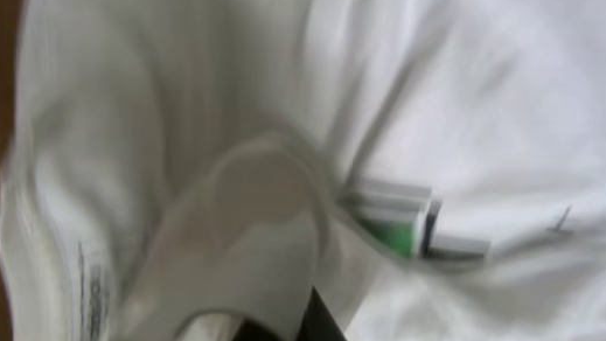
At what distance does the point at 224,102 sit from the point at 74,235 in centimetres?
9.1

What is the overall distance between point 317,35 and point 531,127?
0.394 ft

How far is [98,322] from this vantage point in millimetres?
159

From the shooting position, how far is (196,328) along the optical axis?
165 mm

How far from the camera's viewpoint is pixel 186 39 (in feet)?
0.577

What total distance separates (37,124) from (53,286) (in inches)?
2.86

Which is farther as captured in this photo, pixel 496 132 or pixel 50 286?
pixel 496 132

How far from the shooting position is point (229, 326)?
0.165 metres

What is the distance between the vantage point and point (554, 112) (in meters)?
0.201

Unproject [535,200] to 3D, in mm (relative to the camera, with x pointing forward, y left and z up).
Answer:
(198, -118, -15)

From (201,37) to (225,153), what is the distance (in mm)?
56

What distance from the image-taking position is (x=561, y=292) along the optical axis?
19.5 cm

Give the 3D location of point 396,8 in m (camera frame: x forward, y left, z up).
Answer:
(0.190, -0.046, 0.080)

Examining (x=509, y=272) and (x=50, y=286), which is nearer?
(x=50, y=286)

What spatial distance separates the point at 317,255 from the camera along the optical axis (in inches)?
6.64

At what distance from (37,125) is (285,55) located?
0.118 m

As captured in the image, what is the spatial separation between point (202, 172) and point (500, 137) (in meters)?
0.151

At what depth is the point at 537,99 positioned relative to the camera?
20.0cm

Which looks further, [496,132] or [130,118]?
[496,132]

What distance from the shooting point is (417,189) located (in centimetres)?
19.1

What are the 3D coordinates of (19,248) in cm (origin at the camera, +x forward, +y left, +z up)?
(15.7, 12.4, -3.4)
